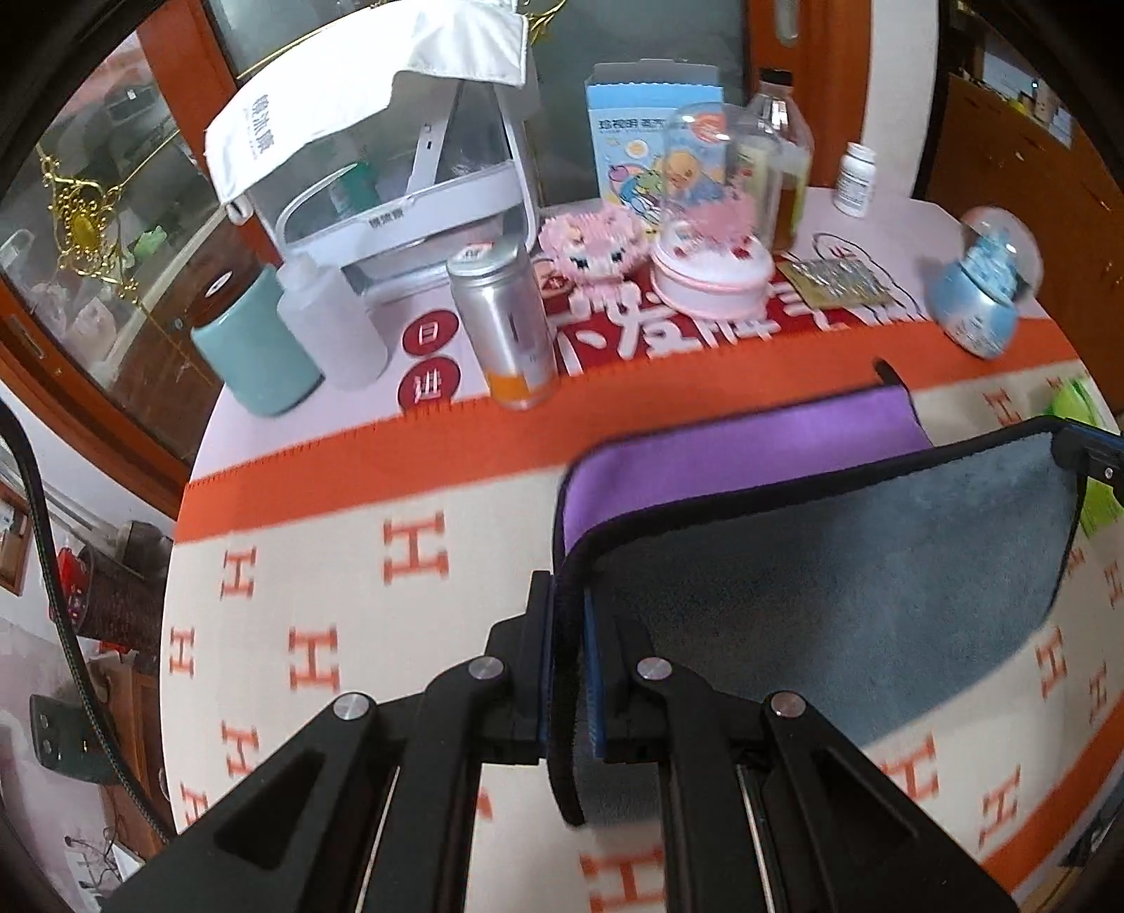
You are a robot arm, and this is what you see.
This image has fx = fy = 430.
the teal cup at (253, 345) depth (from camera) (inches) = 11
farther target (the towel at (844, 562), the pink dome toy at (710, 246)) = pink dome toy
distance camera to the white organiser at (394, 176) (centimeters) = 29
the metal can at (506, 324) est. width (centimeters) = 5
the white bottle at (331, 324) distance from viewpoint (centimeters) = 29
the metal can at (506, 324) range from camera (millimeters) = 245
